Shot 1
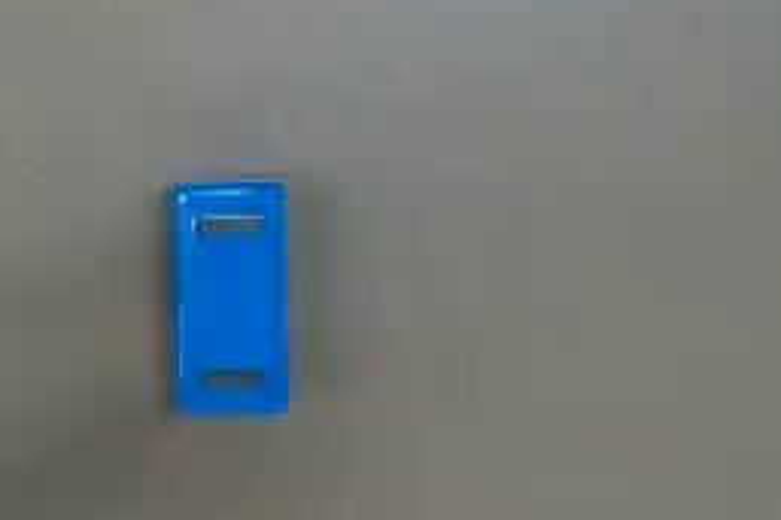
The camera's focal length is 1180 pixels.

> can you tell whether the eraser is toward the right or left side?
Left
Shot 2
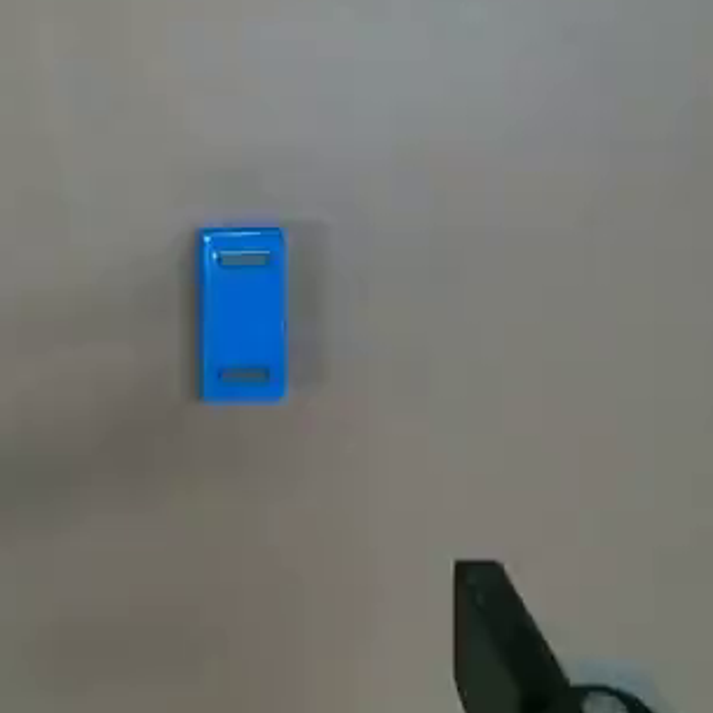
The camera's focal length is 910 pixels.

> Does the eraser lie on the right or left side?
Left
